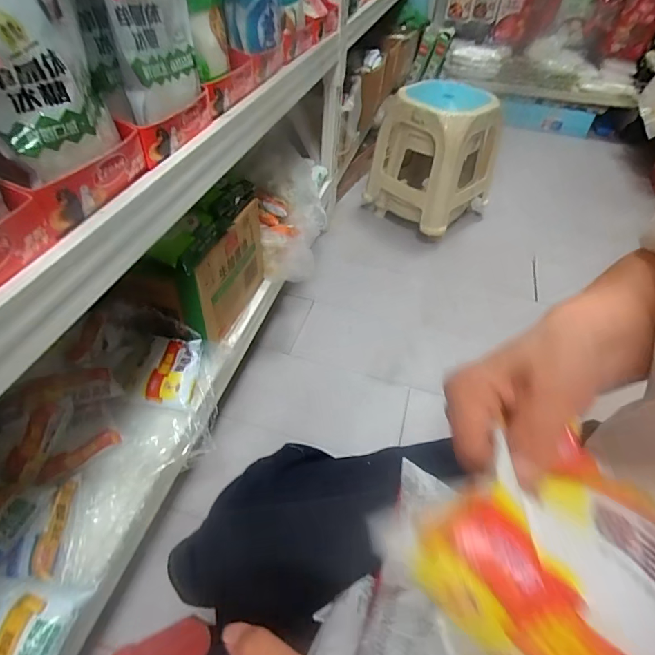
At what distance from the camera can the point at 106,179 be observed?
15.72 inches

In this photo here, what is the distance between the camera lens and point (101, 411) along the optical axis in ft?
2.063

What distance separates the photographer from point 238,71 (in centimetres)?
58.4

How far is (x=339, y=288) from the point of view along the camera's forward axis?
1216 millimetres

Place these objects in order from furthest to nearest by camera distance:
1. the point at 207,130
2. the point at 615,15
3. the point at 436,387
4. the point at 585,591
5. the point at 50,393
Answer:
the point at 615,15 > the point at 436,387 > the point at 50,393 > the point at 207,130 > the point at 585,591

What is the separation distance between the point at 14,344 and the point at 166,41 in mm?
356

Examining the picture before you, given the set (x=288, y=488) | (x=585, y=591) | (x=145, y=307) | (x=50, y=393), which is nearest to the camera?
(x=585, y=591)

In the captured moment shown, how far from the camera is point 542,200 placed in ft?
7.212

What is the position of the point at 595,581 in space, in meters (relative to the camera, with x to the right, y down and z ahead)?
(0.096, 0.091, 0.148)

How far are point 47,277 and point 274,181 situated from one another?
2.540 feet

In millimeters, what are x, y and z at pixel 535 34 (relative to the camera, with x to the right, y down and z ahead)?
(1038, -1458, 2053)

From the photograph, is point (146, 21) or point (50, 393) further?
point (50, 393)

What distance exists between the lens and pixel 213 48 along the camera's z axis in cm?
55.9

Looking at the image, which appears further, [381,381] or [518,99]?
[518,99]

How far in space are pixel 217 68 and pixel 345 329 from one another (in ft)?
2.243

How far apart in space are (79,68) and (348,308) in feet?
2.887

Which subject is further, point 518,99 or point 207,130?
point 518,99

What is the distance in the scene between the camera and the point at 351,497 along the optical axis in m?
0.297

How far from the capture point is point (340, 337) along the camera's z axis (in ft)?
3.554

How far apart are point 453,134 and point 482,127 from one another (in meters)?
0.143

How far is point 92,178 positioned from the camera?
38.5 centimetres

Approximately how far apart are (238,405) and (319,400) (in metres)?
0.186

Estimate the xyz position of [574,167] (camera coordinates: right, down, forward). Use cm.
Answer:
(128.9, -83.4, 215.0)
